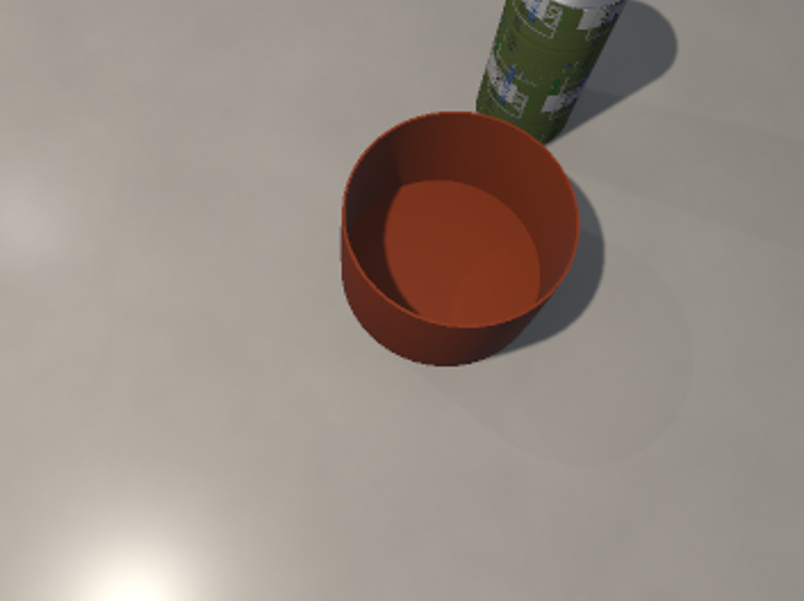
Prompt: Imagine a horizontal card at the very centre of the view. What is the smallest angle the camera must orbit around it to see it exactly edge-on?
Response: about 70°

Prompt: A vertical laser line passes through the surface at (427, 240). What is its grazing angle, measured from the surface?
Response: about 90°

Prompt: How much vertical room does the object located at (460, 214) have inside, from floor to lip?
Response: about 7.0 cm

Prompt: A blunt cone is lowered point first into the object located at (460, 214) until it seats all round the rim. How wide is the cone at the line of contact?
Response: about 10.9 cm

